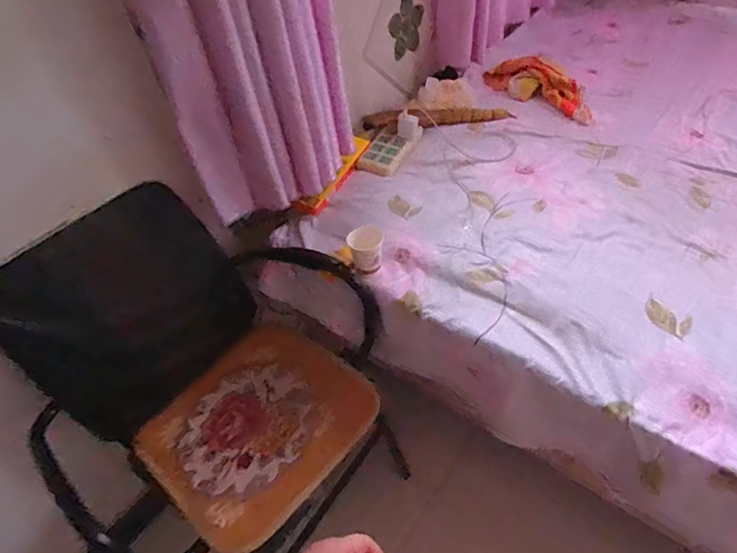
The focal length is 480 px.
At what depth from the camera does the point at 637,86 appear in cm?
141.8

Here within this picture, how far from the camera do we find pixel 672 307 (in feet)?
2.805

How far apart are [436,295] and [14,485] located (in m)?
0.946

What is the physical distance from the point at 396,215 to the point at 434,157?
226 mm

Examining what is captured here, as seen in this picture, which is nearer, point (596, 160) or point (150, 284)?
point (150, 284)

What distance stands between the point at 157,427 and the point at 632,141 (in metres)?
1.387

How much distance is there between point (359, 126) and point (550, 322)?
0.810 m

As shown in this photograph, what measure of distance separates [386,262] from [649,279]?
537mm

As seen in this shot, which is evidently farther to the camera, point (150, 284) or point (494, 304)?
point (150, 284)

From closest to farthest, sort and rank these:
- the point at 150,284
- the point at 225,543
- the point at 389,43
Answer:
the point at 225,543 → the point at 150,284 → the point at 389,43

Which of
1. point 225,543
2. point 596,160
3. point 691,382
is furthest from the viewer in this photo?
point 596,160

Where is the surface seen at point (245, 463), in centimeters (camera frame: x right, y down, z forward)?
(-24.6, 37.9, 99.3)

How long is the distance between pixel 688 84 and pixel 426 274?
114.2 cm

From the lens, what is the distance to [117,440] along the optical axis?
112.1cm

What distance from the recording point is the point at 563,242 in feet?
3.257

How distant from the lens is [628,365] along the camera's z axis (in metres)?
0.788

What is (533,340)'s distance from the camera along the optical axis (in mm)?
842

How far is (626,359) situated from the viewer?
2.614 ft

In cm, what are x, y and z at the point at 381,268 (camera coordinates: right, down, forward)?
(3.1, -1.8, 100.9)

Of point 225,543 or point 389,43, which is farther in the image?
point 389,43

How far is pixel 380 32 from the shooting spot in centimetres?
128.4

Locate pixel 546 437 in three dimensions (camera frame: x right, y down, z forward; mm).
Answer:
(362, 326, 935)

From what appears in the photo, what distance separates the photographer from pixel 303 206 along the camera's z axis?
3.840 ft
